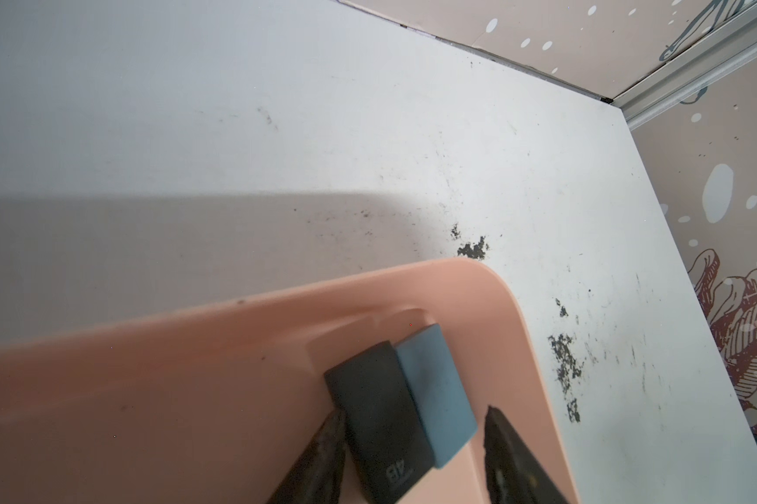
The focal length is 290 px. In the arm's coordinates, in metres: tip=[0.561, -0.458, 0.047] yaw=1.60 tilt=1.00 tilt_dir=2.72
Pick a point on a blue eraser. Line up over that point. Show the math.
Blue eraser: at (433, 385)
Going straight down, the gripper lands at: (398, 419)
Error right in the image ≈ 0.016 m
Error up in the image ≈ 0.011 m
Image right, in the arm's axes = (cos(yaw), sin(yaw)) = (cos(1.60), sin(1.60)) = (-0.029, 1.000)
Image up, in the arm's axes = (-sin(yaw), cos(yaw)) = (-1.000, -0.029)
Move = error right × image right + error up × image up = 0.016 × (-0.029, 1.000) + 0.011 × (-1.000, -0.029) = (-0.011, 0.016) m
Goal = tip + move = (0.561, -0.458) + (-0.011, 0.016) = (0.550, -0.442) m
Length of the move = √((-0.011)² + 0.016²) = 0.019 m
Lined up to begin with (within 0.02 m)? 0.019 < 0.02, so yes
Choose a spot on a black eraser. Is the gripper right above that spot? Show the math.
Black eraser: at (381, 417)
Going straight down, the gripper lands at: (398, 419)
Error right in the image ≈ -0.006 m
Error up in the image ≈ 0.001 m
Image right, in the arm's axes = (cos(yaw), sin(yaw)) = (cos(1.60), sin(1.60)) = (-0.029, 1.000)
Image up, in the arm's axes = (-sin(yaw), cos(yaw)) = (-1.000, -0.029)
Move = error right × image right + error up × image up = -0.006 × (-0.029, 1.000) + 0.001 × (-1.000, -0.029) = (-0.001, -0.006) m
Goal = tip + move = (0.561, -0.458) + (-0.001, -0.006) = (0.560, -0.464) m
Length of the move = √((-0.001)² + (-0.006)²) = 0.006 m
Lined up (within 0.02 m)? 0.006 < 0.02, so yes
